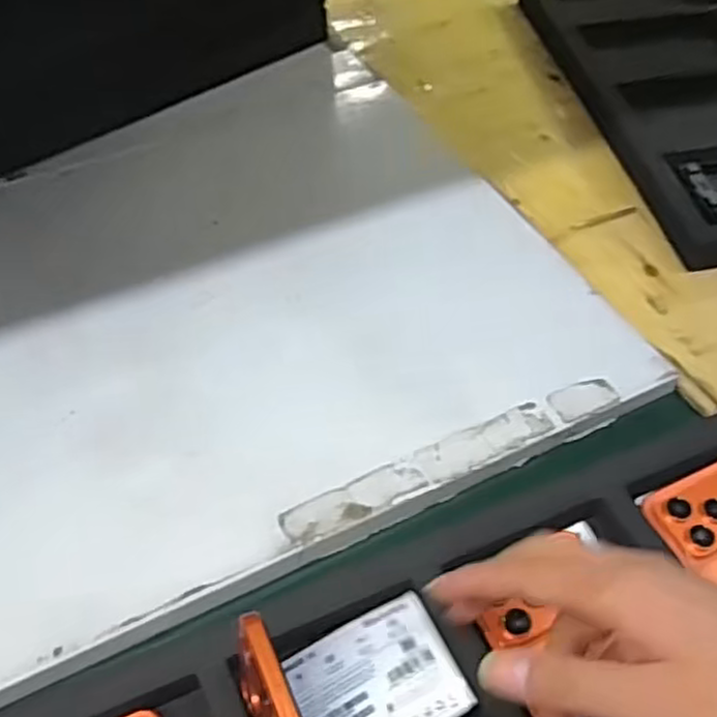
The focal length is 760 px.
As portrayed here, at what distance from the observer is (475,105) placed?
83.9cm

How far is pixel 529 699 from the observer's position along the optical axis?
265mm

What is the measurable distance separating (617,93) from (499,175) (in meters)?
0.148

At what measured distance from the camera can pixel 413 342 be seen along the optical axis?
581 millimetres

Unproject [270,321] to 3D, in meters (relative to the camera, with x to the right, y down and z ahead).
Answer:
(-0.064, -0.022, 0.606)

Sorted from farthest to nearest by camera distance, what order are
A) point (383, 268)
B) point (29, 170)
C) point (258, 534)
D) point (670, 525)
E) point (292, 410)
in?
point (29, 170) → point (383, 268) → point (292, 410) → point (258, 534) → point (670, 525)

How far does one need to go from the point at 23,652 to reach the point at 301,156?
0.494 meters

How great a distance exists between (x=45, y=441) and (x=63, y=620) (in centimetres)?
13.8

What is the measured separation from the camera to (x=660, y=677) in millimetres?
258

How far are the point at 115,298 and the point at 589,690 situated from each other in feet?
1.673

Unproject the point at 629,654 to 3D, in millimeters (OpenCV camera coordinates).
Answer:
(104, 113, 266)

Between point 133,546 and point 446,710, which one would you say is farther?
point 133,546

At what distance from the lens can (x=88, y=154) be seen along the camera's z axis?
0.775 metres

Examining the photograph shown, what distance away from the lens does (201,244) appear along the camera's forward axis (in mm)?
696

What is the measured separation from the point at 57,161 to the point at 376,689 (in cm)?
60.4

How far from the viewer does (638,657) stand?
263 mm

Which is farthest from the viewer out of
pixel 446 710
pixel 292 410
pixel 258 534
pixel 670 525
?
pixel 292 410

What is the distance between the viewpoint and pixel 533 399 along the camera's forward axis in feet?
1.784

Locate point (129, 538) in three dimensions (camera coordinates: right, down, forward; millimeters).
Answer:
(-144, 118, 482)

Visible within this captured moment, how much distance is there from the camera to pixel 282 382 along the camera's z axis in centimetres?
56.2

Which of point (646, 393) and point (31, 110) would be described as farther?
point (31, 110)

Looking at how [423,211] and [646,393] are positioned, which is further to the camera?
[423,211]

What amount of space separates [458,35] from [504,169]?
0.849 feet
